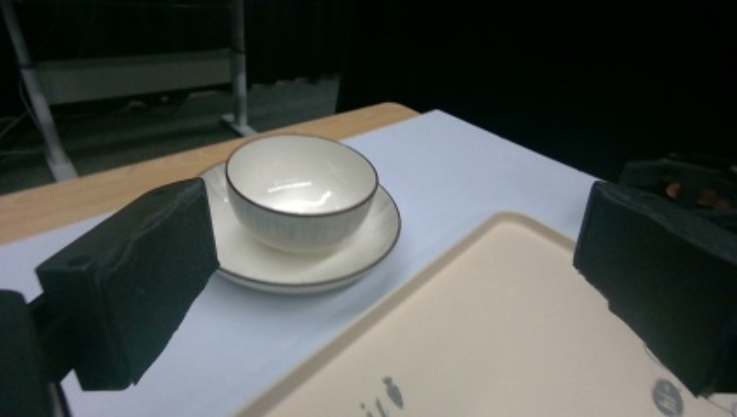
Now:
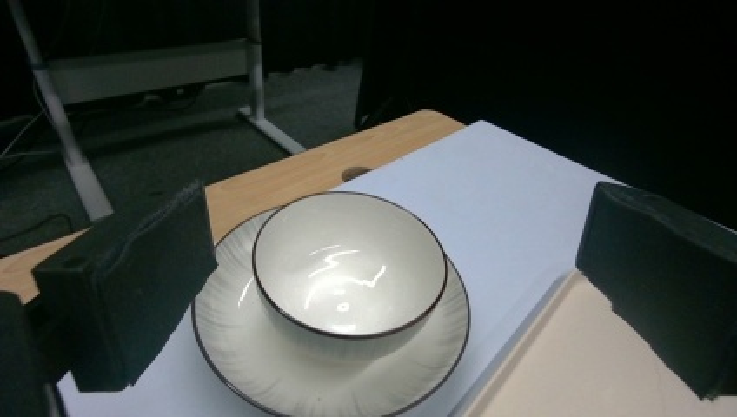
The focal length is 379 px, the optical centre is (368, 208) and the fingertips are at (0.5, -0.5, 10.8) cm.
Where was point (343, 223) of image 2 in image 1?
[299, 159]
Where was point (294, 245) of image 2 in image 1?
[259, 175]
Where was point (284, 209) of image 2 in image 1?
[250, 143]
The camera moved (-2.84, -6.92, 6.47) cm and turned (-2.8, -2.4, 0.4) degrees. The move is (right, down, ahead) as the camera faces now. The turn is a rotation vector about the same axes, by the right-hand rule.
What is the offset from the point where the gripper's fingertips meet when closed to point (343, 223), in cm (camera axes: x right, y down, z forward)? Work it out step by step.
In image 1: (299, 159)
Lens distortion: small
Without the rotation = (299, 159) rotated by (2.8, 2.4, -0.4) degrees = (314, 141)
Parallax in y = 141 − 223 = -82 px
Pixels from centre = 141 − 208 = -67 px
Depth = (focal length × move down − pixels from centre × move ahead) ÷ parallax = (379 × (-6.92) − (-67) × 6.47) ÷ (-82) = (-2622.68 − (-433.49)) ÷ (-82) = -2189.19 ÷ (-82) = 26.7 cm
Right of the camera = (x − centre x) × depth ÷ focal length = (343 − 368) × 26.7 ÷ 379 = -1.8 cm
Down from the camera = (y − centre y) × depth ÷ focal length = (223 − 208) × 26.7 ÷ 379 = 1.1 cm
Offset = (right, down, depth) − fingertips = (-1.8, 1.1, 26.7) − (0.5, -0.5, 10.8) = (-2.3, 1.6, 15.9) cm
If I closed now, would that point be between the fingertips? no
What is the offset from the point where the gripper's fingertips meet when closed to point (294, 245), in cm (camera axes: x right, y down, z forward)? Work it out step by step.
In image 1: (259, 175)
Lens distortion: small
Without the rotation = (259, 175) rotated by (2.8, 2.4, -0.4) degrees = (275, 157)
Parallax in y = 157 − 245 = -88 px
Pixels from centre = 157 − 208 = -51 px
Depth = (focal length × move down − pixels from centre × move ahead) ÷ parallax = (379 × (-6.92) − (-51) × 6.47) ÷ (-88) = (-2622.68 − (-329.97)) ÷ (-88) = -2292.71 ÷ (-88) = 26.1 cm
Right of the camera = (x − centre x) × depth ÷ focal length = (294 − 368) × 26.1 ÷ 379 = -5.1 cm
Down from the camera = (y − centre y) × depth ÷ focal length = (245 − 208) × 26.1 ÷ 379 = 2.5 cm
Offset = (right, down, depth) − fingertips = (-5.1, 2.5, 26.1) − (0.5, -0.5, 10.8) = (-5.6, 3.0, 15.3) cm
If I closed now, would that point be between the fingertips? no
